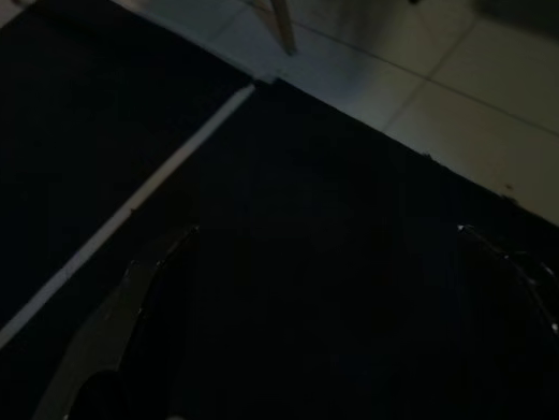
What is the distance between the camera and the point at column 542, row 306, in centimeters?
7.6 centimeters

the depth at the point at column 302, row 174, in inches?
35.0 inches

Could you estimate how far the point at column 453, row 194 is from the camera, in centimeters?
79.9 centimeters

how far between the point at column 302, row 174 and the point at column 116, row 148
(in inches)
18.1 inches

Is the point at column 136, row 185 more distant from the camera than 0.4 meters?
yes

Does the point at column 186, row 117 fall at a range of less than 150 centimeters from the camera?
yes

